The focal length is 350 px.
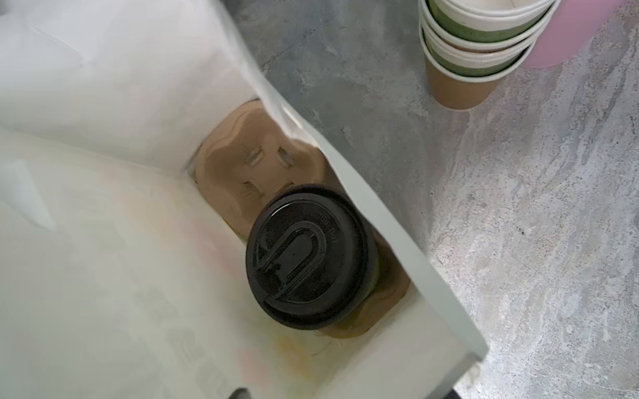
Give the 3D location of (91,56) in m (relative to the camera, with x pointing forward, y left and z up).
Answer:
(0.191, 0.117, 0.069)

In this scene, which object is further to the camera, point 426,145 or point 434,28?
point 426,145

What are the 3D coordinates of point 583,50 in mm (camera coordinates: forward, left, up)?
(322, -254, 134)

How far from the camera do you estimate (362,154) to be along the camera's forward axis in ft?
1.18

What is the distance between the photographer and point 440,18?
0.21m

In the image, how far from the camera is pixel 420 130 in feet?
1.14

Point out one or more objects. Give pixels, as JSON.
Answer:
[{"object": "packed cup", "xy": [307, 257]}]

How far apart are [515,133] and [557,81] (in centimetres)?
6.1

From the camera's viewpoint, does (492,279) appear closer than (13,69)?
No

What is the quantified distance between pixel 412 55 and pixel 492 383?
30.7 cm

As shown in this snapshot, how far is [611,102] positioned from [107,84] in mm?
406

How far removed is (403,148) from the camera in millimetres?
350

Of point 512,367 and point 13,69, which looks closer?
point 13,69

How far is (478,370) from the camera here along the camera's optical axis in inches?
12.04

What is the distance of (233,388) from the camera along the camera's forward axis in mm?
191

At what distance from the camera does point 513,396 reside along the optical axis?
0.30 m

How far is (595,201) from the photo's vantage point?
302 millimetres

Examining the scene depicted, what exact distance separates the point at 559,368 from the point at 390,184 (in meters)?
0.21
